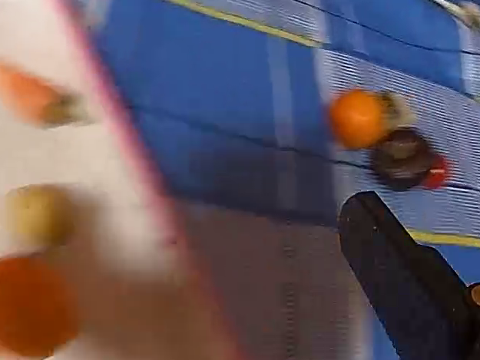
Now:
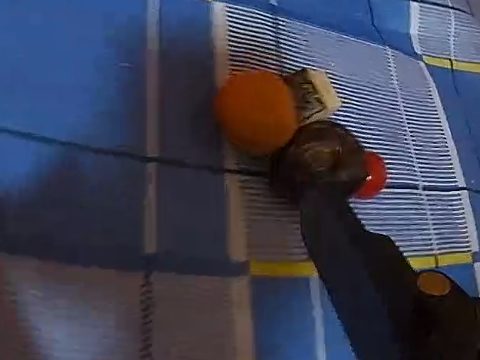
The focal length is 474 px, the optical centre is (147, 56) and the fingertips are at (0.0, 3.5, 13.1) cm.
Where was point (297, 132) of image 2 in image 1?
[384, 134]
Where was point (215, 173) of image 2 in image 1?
[325, 161]
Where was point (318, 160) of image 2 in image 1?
[400, 153]
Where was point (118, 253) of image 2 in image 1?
[261, 206]
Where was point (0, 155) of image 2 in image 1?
[177, 135]
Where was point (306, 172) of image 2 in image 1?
[391, 160]
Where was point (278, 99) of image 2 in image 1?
[370, 109]
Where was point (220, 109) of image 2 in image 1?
[327, 116]
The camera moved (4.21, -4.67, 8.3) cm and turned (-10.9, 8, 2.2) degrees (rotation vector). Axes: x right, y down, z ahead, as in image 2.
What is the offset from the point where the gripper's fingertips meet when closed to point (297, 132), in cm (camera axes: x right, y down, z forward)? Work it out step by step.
Match in image 1: (384, 134)
Lens distortion: significant, but it mostly cancels in the depth
Without the rotation = (384, 134) rotated by (10.9, -8, -2.2) degrees = (305, 34)
Disparity in y = 34 - 132 = -98 px
Pixels from centre = 34 - 56 = -22 px
Depth = (focal length * move down - pixels from centre * move ahead) / disparity = (474 * (-4.67) - (-22) * 8.3) / (-98) = (-2213.58 - (-182.6)) / (-98) = -2030.98 / (-98) = 20.7 cm
Right of the camera ≈ 6.9 cm
Down from the camera ≈ 3.5 cm
Offset = (right, down, depth) - fingertips = (6.9, 3.5, 20.7) - (0.0, 3.5, 13.1) = (6.9, 0.0, 7.6) cm
Is that point where the fingertips would close? no
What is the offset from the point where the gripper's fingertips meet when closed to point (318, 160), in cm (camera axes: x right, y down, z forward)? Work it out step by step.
Match in image 1: (400, 153)
Lens distortion: significant, but it mostly cancels in the depth
Without the rotation = (400, 153) rotated by (10.9, -8, -2.2) degrees = (318, 51)
Disparity in y = 51 - 160 = -109 px
Pixels from centre = 51 - 56 = -5 px
Depth = (focal length * move down - pixels from centre * move ahead) / disparity = (474 * (-4.67) - (-5) * 8.3) / (-109) = (-2213.58 - (-41.5)) / (-109) = -2172.08 / (-109) = 19.9 cm
Right of the camera ≈ 7.7 cm
Down from the camera ≈ 4.7 cm
Offset = (right, down, depth) - fingertips = (7.7, 4.7, 19.9) - (0.0, 3.5, 13.1) = (7.7, 1.2, 6.8) cm
Is that point where the fingertips would close? no
